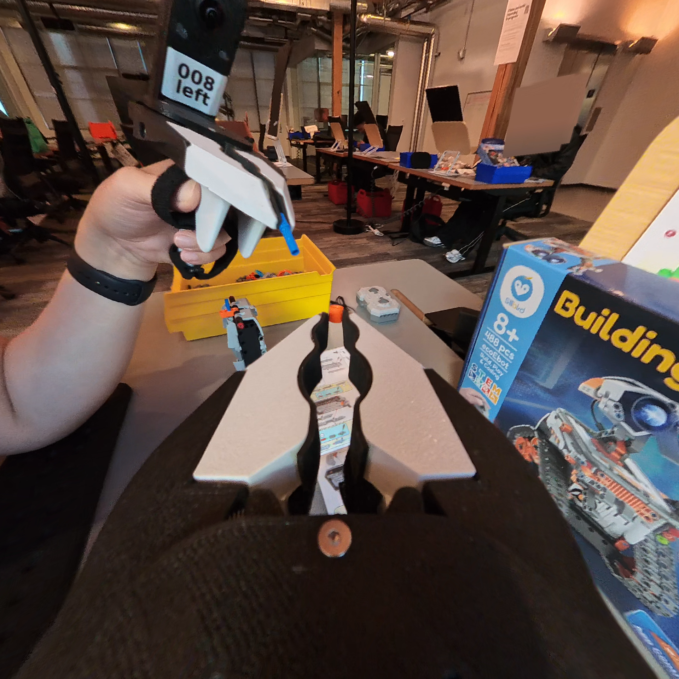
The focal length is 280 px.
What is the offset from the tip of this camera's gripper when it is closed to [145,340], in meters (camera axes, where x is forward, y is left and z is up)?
(0.346, 0.338, -0.015)

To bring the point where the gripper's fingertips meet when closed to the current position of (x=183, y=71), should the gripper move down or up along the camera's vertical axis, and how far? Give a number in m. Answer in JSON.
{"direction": "up", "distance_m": 0.173}

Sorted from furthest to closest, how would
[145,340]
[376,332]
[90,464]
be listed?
[145,340] > [90,464] > [376,332]

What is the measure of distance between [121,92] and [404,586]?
21.686 ft

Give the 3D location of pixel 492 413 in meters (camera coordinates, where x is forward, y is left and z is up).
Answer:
(0.317, -0.171, -0.082)

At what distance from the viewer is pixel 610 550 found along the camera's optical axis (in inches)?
8.66

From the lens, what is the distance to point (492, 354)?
0.301m

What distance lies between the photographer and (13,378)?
10.13 inches

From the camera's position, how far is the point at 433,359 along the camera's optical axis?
47.3cm

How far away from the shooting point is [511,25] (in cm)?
246.7

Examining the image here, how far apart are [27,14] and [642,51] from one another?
803.3 cm

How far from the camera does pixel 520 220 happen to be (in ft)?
12.545

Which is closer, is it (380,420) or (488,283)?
(380,420)

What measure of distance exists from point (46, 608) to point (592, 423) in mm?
433

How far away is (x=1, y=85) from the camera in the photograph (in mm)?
4580

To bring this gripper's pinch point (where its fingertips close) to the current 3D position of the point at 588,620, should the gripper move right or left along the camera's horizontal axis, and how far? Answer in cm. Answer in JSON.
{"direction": "right", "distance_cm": 4.0}

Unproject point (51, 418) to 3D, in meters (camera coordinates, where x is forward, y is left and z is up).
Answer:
(0.273, 0.276, -0.076)

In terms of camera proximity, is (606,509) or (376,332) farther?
(606,509)

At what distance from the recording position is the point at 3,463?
0.978 feet

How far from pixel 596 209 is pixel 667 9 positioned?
11.092 ft

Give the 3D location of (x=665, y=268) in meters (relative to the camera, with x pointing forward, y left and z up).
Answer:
(0.247, -0.282, 0.061)

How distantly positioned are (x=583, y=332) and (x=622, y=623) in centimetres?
23.2

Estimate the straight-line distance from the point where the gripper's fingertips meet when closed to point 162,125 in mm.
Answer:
140

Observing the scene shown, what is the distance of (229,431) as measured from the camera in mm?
75

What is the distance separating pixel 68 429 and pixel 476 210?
2.937 meters

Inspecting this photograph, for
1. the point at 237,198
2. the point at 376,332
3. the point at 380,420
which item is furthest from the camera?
the point at 237,198
